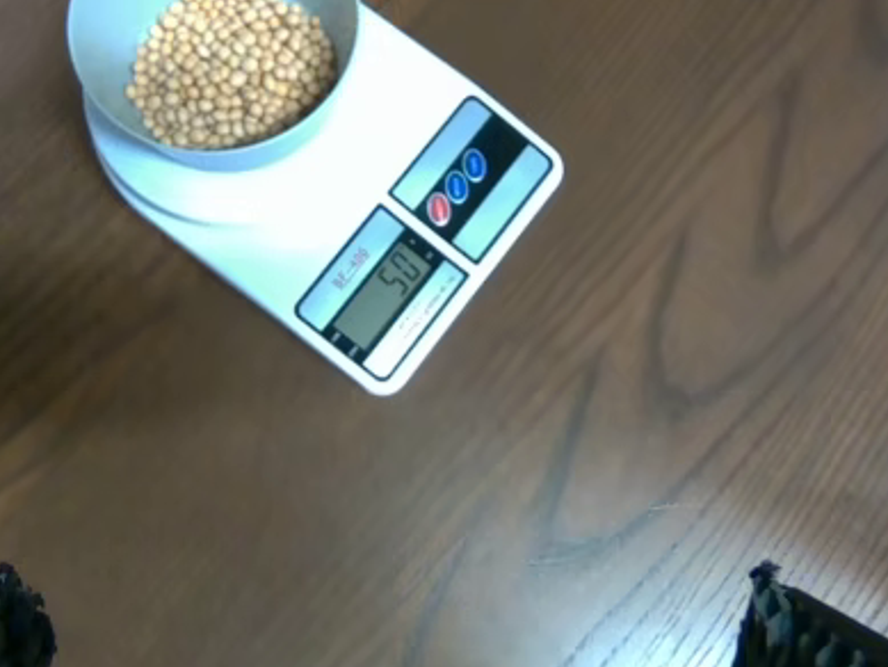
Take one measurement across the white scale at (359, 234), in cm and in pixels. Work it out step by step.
True size ~ 15.3 cm
Edges: (221, 277), (408, 37)
Size in pixels = sqrt((408 - 221)**2 + (277 - 37)**2) = 304 px
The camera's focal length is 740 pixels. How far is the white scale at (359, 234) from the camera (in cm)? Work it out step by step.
Distance = focal length * true size / size in pixels = 740 * 15.3 / 304 = 37.2 cm
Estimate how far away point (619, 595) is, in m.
0.352
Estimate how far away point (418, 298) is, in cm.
35.6
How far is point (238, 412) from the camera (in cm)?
36.0
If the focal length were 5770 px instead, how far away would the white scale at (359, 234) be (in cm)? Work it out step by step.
Distance = focal length * true size / size in pixels = 5770 * 15.3 / 304 = 290.4 cm
